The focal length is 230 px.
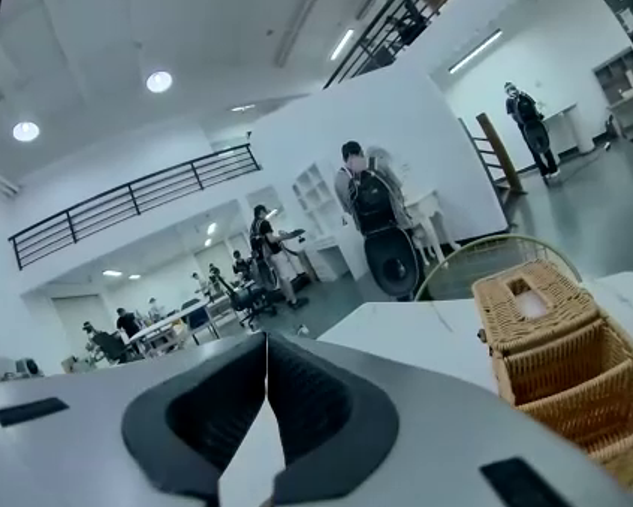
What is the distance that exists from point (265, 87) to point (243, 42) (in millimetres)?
1436

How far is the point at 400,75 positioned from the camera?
200.9cm

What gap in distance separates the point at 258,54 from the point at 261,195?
13.852 feet

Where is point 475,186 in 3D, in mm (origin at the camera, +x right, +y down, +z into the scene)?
(1642, -631, 2083)

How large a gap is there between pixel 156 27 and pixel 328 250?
5.67 meters

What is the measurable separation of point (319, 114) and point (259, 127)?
186.4 cm

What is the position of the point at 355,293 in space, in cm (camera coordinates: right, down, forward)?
(48.9, 50.5, 286.2)

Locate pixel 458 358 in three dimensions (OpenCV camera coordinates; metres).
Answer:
(0.238, 0.175, 0.346)

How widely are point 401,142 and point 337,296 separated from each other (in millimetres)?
2063

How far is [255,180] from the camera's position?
4.93 m

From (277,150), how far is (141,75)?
3921mm

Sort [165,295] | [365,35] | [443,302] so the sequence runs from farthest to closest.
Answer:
[165,295] > [365,35] > [443,302]

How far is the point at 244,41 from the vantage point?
4.09 m

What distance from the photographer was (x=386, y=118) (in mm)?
2392

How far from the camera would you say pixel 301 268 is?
14.308ft

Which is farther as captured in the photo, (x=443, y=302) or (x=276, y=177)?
(x=276, y=177)

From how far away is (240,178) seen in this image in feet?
15.57

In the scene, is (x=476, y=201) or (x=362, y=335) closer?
(x=362, y=335)

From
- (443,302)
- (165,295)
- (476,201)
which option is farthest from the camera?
(165,295)

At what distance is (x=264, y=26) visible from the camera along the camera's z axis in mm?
3908

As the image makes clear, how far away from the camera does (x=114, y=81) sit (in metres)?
2.89

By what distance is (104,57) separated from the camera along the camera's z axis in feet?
7.28

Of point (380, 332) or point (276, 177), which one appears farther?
point (276, 177)
